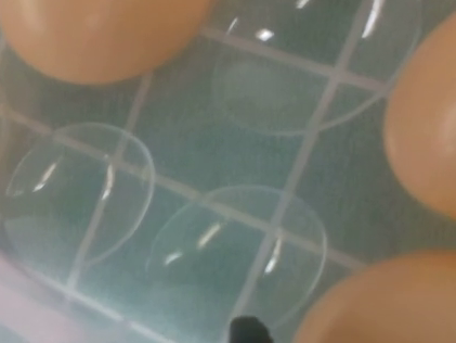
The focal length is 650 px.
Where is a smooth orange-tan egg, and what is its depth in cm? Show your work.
Location: (81, 29)
Opposite edges: (3, 30), (197, 30)
Apparent span = 197 − 3 = 194 px
Real span ≈ 4.0 cm
Depth = focal length × real span ÷ apparent span = 650 × 4.0 ÷ 194 = 13.4 cm
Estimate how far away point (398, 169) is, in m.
0.126
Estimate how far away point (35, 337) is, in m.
0.196
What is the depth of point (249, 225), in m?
0.167
